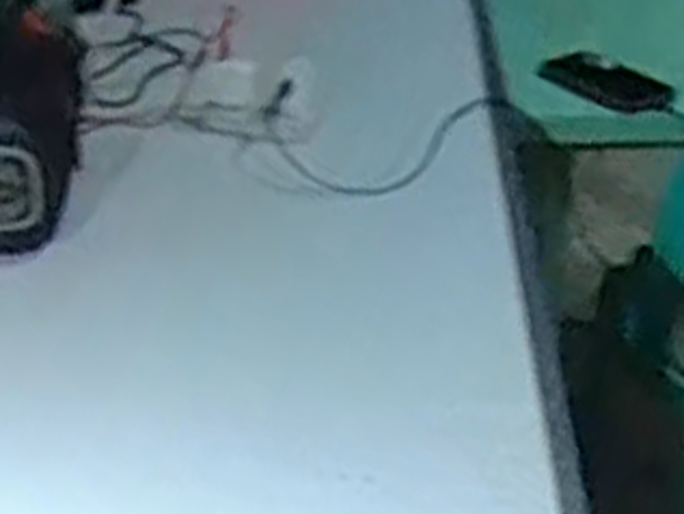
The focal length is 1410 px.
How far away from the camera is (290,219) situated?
1359 mm

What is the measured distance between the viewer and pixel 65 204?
52.50 inches

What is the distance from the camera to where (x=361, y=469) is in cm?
99.8

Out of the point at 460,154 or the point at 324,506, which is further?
the point at 460,154

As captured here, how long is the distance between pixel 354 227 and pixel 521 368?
1.022 feet

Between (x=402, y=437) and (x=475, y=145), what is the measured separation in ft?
1.477

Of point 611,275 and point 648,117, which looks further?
point 611,275

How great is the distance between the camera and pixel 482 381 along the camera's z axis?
42.12 inches

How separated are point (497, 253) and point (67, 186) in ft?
1.350

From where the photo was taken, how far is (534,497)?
93.5 cm

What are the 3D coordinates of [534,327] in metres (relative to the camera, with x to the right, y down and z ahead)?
(0.156, 0.057, 1.143)

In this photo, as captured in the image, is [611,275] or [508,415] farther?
[611,275]

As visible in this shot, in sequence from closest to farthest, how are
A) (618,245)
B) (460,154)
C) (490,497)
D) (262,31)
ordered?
1. (490,497)
2. (460,154)
3. (618,245)
4. (262,31)

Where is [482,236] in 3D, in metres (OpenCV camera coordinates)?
(0.126, -0.018, 1.269)

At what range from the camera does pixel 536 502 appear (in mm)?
933

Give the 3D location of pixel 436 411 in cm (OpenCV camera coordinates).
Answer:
(7.1, 11.5, 105.1)

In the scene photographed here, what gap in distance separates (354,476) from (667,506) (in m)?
0.981

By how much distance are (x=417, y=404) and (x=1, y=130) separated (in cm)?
47.3

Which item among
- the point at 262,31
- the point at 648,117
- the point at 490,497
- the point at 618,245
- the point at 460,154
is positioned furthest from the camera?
the point at 262,31

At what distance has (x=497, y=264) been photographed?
4.006 feet

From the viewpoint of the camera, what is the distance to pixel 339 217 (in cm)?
134.5

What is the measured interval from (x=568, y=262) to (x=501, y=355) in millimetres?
615

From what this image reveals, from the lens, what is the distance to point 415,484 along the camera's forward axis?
977mm
